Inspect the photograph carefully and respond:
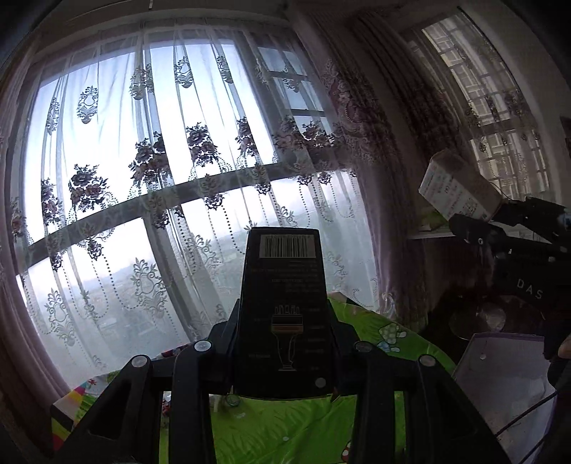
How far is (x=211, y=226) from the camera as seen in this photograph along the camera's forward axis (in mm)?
741

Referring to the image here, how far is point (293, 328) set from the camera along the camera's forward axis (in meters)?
0.086

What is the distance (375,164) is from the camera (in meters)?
0.887

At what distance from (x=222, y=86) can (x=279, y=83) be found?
0.364 metres

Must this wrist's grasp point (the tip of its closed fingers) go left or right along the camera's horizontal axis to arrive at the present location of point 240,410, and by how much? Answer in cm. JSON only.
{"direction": "left", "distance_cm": 8.9}

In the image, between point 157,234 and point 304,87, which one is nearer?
point 157,234

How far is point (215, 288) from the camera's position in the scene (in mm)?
739

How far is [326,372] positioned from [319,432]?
33.2 centimetres

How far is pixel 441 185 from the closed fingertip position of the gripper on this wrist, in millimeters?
154

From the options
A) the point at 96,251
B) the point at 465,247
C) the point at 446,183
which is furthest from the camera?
the point at 465,247

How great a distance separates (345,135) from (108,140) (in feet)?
3.412

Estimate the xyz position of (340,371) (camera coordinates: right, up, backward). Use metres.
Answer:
(0.022, -0.046, -0.069)

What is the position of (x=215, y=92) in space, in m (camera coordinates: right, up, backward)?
(-0.286, 0.656, -0.742)

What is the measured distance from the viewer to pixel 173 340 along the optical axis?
683 mm

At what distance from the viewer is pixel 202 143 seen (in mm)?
716

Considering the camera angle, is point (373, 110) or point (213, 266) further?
point (373, 110)

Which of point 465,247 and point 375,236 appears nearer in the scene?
point 375,236

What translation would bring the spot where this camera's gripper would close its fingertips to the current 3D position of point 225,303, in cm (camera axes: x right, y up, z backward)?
(-20.2, -16.6, -61.8)

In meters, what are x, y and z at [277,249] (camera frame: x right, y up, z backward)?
(-0.002, -0.002, -0.108)

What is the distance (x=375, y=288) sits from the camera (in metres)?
1.118

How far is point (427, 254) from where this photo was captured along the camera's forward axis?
3.807ft

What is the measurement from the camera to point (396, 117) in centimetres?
108.1

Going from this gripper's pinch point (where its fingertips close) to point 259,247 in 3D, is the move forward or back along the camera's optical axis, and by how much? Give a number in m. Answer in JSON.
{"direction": "back", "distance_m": 0.021}

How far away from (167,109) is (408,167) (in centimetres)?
125.0

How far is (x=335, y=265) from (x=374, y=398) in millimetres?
955

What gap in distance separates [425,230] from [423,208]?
0.389 ft

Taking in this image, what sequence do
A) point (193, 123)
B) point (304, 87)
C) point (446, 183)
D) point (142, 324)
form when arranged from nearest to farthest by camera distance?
point (446, 183)
point (142, 324)
point (193, 123)
point (304, 87)
